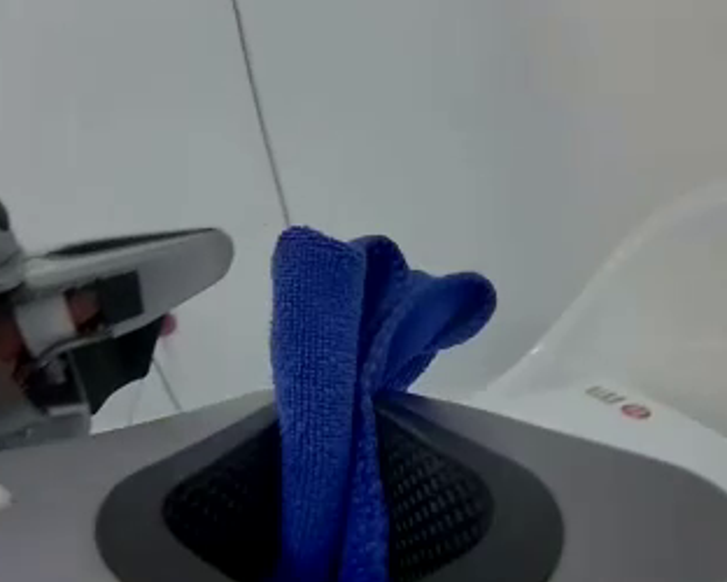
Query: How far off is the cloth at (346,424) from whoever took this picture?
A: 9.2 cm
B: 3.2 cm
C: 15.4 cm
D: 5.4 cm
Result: A
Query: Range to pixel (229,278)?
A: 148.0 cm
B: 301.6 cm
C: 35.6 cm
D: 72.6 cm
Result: D
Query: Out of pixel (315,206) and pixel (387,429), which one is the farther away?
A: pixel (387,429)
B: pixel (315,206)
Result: B
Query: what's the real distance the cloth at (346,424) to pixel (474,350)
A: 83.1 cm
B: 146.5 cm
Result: A
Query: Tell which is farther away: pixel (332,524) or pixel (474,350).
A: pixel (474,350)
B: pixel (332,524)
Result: A
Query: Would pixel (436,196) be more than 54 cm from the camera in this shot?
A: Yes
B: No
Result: A
